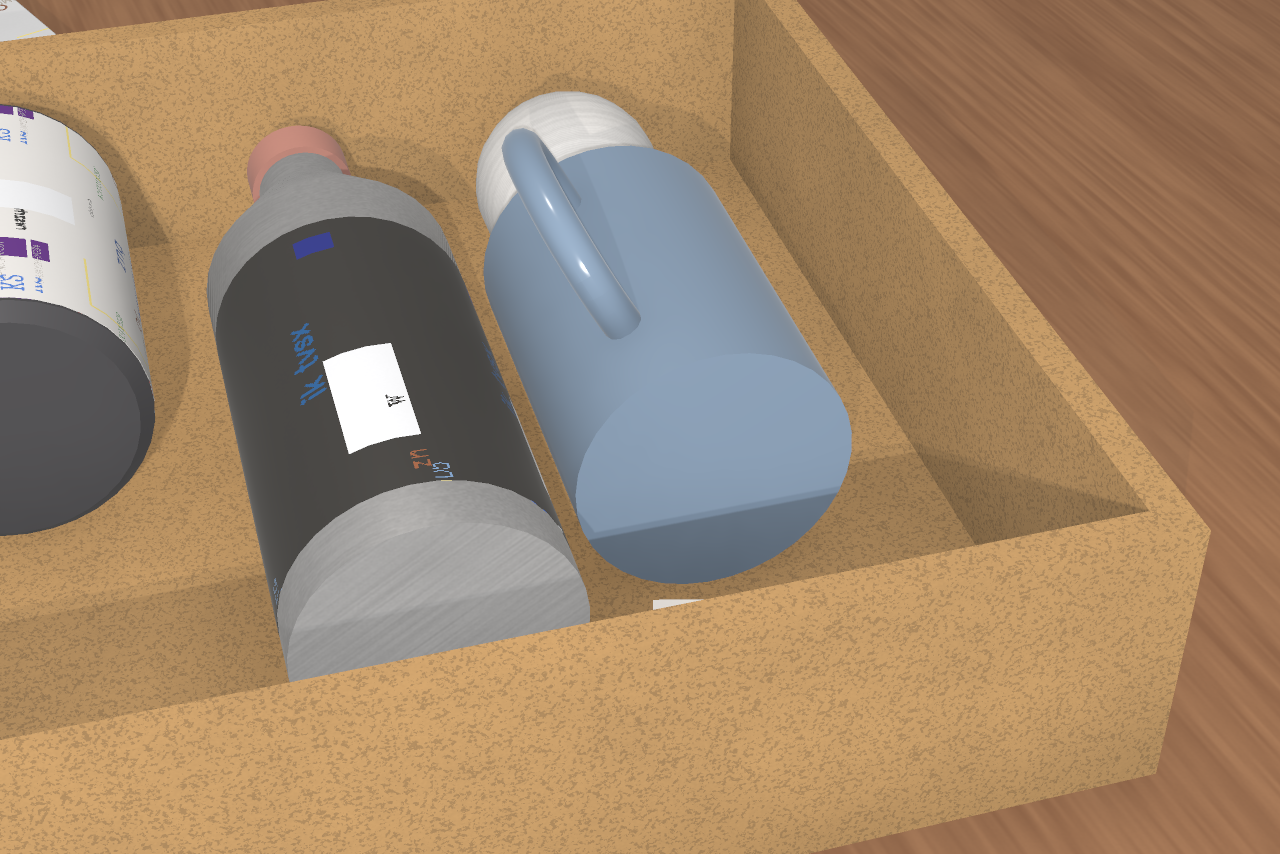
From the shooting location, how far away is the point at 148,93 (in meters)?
0.62

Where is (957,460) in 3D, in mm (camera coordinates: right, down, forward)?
(84, 9, 538)

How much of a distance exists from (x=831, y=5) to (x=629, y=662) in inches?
17.57

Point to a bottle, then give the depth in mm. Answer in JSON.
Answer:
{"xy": [375, 426], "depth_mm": 464}

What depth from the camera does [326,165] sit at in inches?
23.65

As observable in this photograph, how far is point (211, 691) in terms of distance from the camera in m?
0.49

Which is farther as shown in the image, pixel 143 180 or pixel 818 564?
pixel 143 180

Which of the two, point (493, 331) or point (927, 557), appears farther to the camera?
point (493, 331)

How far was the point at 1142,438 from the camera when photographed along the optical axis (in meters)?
0.58

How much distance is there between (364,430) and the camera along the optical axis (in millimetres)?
463

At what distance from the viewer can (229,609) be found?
1.694ft

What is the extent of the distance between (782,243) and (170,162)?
0.19 metres

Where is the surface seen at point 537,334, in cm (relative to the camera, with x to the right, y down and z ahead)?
(-2.6, -2.4, 52.4)

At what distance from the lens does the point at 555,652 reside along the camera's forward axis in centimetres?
40.1

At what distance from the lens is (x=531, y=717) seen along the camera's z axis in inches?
15.98

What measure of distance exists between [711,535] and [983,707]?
0.318ft

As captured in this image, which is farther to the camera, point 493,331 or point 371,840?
point 493,331

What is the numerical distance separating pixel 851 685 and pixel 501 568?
0.08m
